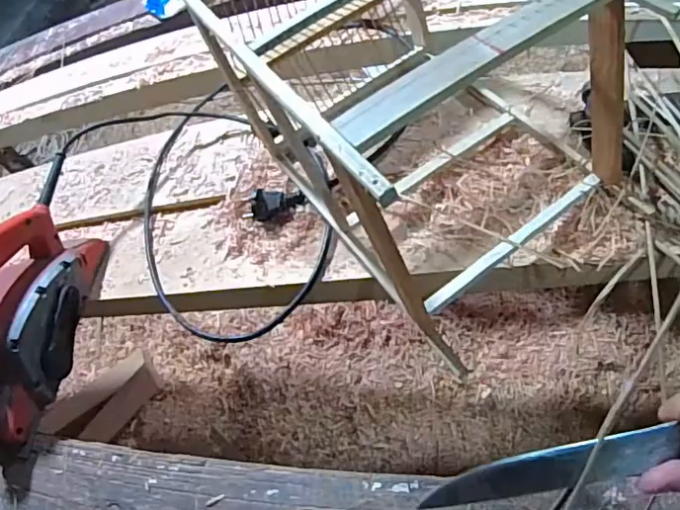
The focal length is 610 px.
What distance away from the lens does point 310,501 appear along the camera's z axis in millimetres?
435

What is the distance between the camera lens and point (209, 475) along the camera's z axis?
0.475 metres

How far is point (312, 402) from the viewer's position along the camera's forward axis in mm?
912

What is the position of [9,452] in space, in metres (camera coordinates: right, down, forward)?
(-0.354, 0.197, 0.546)

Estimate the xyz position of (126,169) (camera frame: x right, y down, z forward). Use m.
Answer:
(-0.279, -0.112, 0.751)

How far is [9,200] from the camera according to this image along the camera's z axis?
82.9 centimetres

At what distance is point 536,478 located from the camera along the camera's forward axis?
0.235 m

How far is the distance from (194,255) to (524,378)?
523 millimetres

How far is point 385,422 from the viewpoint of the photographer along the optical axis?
2.862 feet

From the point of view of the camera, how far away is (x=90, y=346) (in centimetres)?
115.2

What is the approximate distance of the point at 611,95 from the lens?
0.409 m

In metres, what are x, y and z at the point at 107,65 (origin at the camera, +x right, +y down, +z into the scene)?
(-0.394, -0.315, 0.930)

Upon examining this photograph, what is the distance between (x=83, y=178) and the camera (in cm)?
77.8
